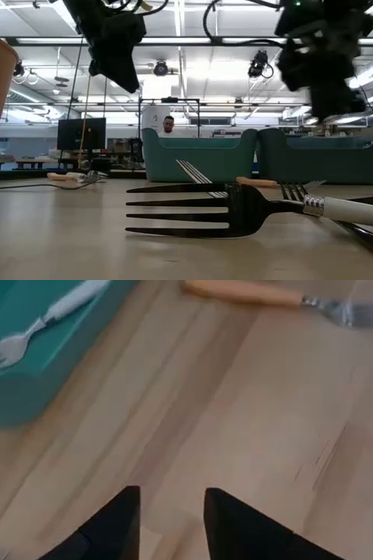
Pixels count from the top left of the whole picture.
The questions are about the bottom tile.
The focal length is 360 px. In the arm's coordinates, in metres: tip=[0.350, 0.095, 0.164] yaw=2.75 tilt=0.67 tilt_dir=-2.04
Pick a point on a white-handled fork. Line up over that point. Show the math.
White-handled fork: at (50, 317)
Spot straight below the gripper: (147, 541)
Offset right in the picture ≈ -0.082 m
Offset up in the picture ≈ 0.181 m
Picture right, in the arm's axes = (cos(yaw), sin(yaw)) = (cos(2.75), sin(2.75)) = (-0.924, 0.382)
Picture up, in the arm's axes = (-sin(yaw), cos(yaw)) = (-0.382, -0.924)
Move = offset right * picture right + offset up * picture up = -0.082 * (-0.924, 0.382) + 0.181 * (-0.382, -0.924) = (0.007, -0.199) m
Goal = tip + move = (0.350, 0.095) + (0.007, -0.199) = (0.357, -0.104) m
Length of the move = sqrt(0.007^2 + (-0.199)^2) = 0.199 m
Already lined up (within 0.02 m)? 0.199 >= 0.02, so no
